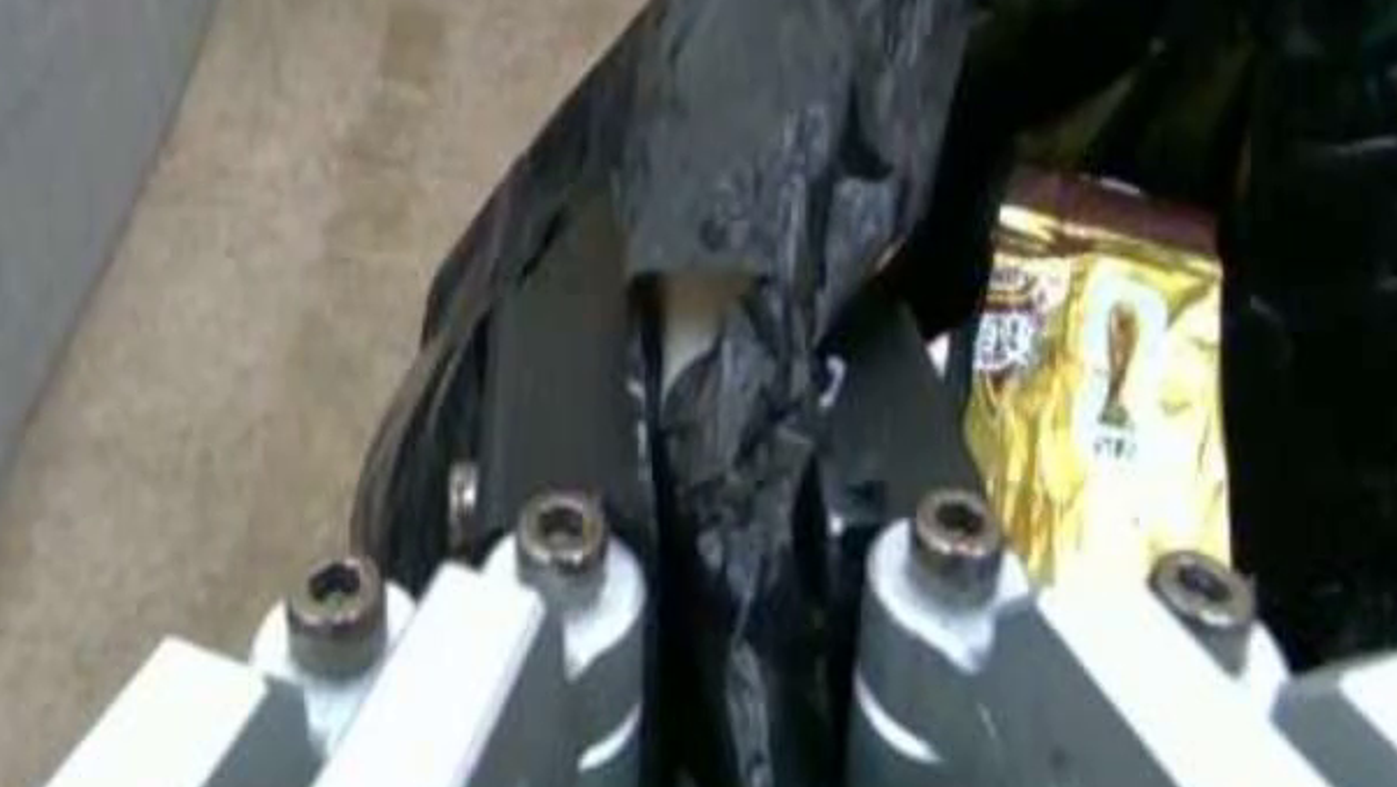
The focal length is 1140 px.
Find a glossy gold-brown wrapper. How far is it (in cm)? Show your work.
Position in the image: (1096, 423)
Endpoints: (973, 385), (1217, 376)
Size in pixels = sqrt((1217 - 973)^2 + (385 - 376)^2) = 244 px
Actual size: about 4.6 cm
Distance from the camera = focal length * actual size / size in pixels = 1140 * 4.6 / 244 = 21.5 cm
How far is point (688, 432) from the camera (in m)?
0.102
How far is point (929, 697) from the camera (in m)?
0.089
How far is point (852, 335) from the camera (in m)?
0.114
